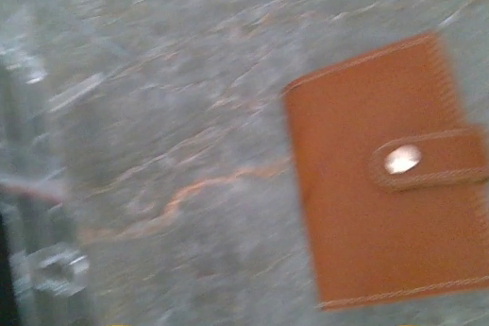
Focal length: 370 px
I'm wondering whether the brown leather card holder is less wide than 10 cm. Return a boolean.
true
